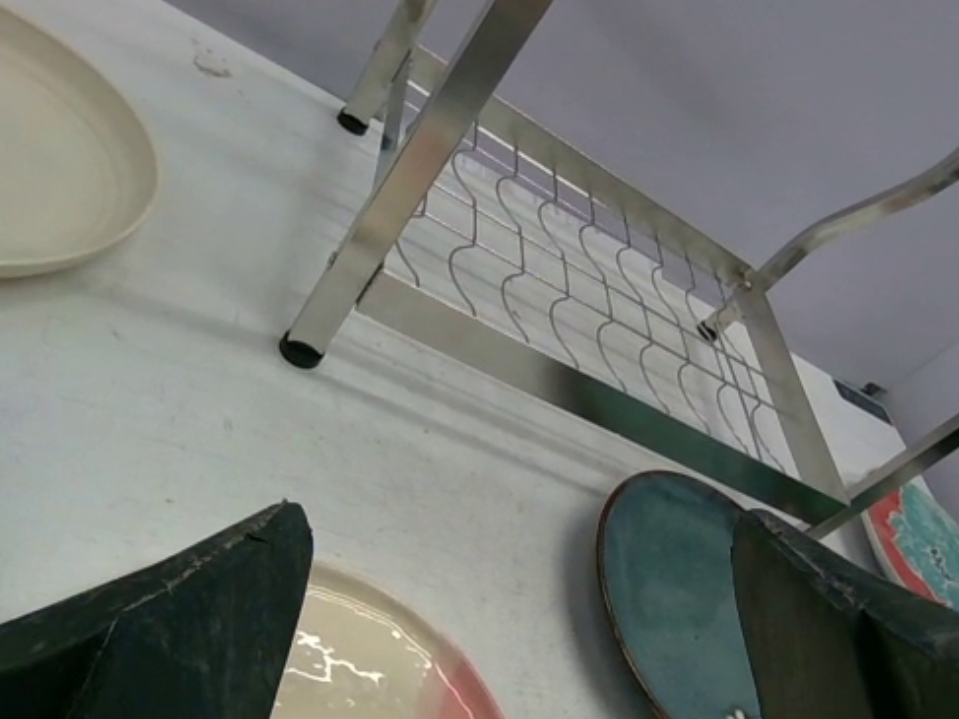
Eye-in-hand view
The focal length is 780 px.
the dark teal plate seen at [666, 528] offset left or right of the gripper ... right by 83 mm
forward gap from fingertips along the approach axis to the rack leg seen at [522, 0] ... 234 mm
